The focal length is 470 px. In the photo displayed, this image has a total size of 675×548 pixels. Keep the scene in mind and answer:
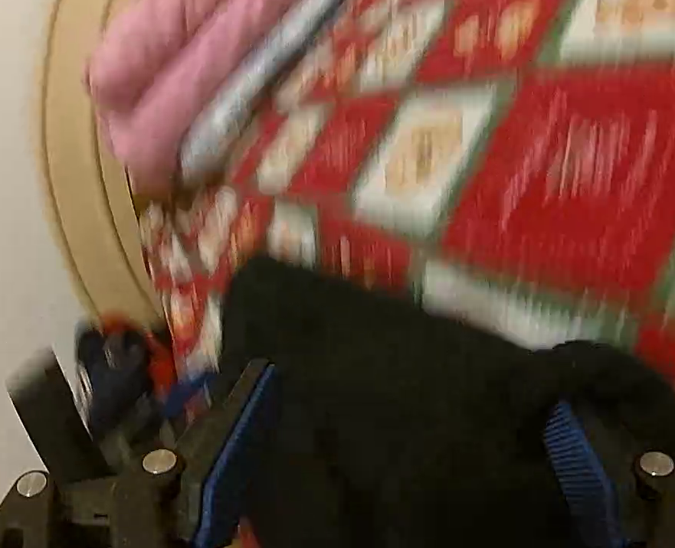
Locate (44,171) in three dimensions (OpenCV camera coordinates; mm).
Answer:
(-607, -194, 815)

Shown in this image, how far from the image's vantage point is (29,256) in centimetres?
85.4

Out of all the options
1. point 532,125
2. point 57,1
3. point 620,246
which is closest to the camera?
point 620,246

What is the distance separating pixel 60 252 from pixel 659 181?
102.3 centimetres

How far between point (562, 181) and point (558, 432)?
0.323 feet

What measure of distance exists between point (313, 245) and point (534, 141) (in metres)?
0.154

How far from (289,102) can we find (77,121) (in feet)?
1.943

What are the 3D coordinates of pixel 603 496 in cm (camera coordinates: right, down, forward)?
(4.3, 3.9, 6.4)

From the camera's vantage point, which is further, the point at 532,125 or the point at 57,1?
the point at 57,1

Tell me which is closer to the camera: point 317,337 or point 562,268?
point 562,268

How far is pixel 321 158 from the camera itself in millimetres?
342

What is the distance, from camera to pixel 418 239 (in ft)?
0.688

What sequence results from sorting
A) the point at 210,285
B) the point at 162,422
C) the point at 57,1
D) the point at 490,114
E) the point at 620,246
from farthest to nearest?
the point at 57,1, the point at 210,285, the point at 162,422, the point at 490,114, the point at 620,246

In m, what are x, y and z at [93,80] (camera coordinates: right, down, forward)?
(-0.317, -0.235, 0.504)

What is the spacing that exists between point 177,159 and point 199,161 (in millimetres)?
44

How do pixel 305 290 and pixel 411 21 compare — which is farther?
pixel 411 21

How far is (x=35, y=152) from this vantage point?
0.794m

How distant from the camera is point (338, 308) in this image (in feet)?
0.681

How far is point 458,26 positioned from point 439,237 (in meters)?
0.170

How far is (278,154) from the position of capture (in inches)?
16.89

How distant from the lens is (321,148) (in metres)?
0.350

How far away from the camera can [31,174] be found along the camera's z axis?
81.7 centimetres

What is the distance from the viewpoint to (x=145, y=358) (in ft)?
2.484
